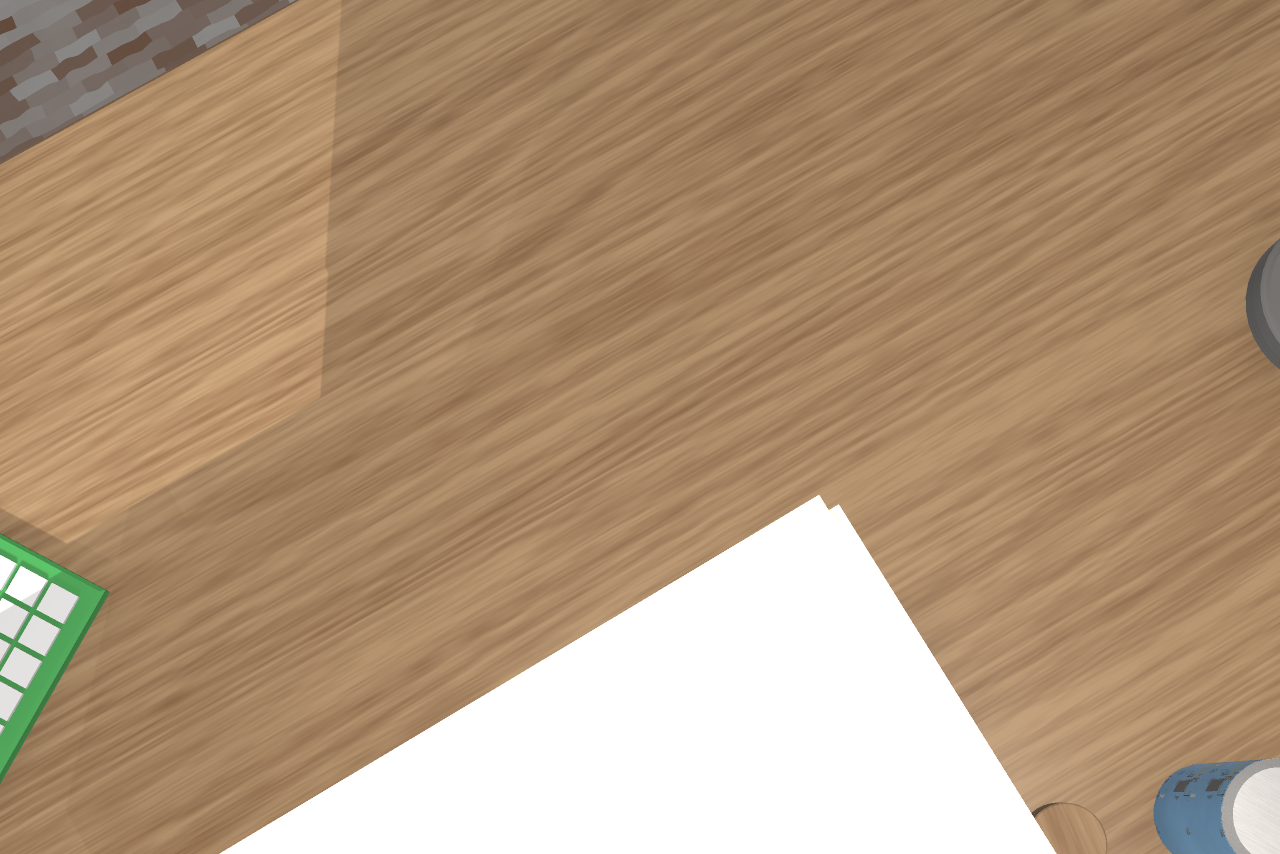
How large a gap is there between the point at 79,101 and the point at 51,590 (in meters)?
0.83

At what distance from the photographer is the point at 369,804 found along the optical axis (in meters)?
0.58

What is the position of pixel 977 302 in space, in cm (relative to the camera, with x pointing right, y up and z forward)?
(18.5, 6.8, 112.5)

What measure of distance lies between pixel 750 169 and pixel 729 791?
61.3 centimetres

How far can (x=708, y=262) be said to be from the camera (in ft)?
3.70

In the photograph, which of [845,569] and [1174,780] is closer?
[845,569]

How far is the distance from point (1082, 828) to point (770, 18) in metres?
0.47

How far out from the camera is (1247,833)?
94.3 cm

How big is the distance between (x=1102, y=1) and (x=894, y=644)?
2.209 ft

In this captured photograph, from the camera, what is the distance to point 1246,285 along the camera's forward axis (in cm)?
112.8

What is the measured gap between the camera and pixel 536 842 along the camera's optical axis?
57.5 cm

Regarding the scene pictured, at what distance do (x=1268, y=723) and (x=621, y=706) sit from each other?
610mm

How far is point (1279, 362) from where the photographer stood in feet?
3.63

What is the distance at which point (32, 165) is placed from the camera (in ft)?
3.73

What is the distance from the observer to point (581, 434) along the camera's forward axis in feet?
3.65

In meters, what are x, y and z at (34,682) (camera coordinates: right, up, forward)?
(-0.316, -0.133, 1.072)

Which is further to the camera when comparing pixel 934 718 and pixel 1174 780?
pixel 1174 780

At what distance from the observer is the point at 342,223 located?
1.13 metres

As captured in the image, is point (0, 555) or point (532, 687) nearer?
point (532, 687)

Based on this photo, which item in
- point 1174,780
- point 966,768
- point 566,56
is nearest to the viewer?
point 966,768

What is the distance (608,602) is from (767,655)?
514 millimetres

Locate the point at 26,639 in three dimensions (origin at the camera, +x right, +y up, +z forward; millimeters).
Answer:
(-321, -111, 1073)

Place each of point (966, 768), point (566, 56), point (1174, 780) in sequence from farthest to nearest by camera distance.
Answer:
point (566, 56) > point (1174, 780) > point (966, 768)
